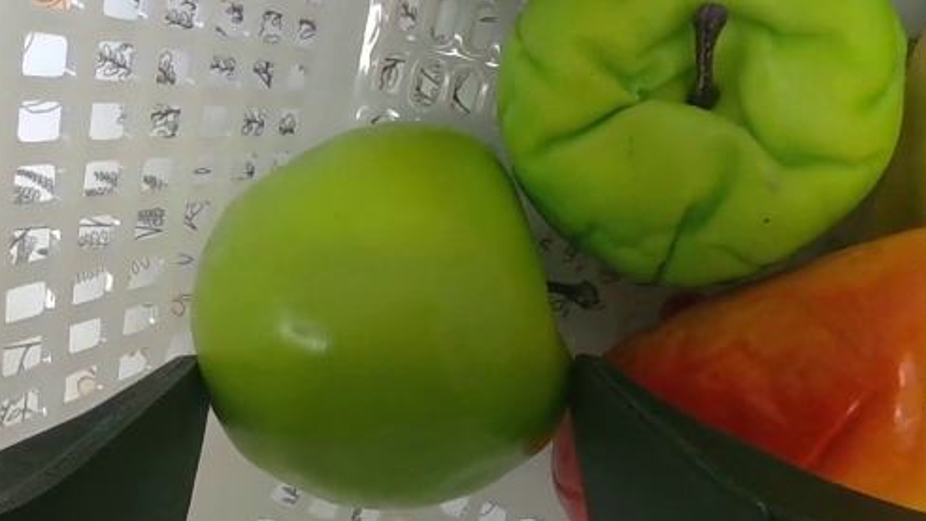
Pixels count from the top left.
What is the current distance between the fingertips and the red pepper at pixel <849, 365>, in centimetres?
roughly 8.0 centimetres
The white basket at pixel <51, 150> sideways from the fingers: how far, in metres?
left: 0.054 metres
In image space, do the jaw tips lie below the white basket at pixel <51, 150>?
yes
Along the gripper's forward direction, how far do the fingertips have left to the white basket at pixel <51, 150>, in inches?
roughly 0.4 inches
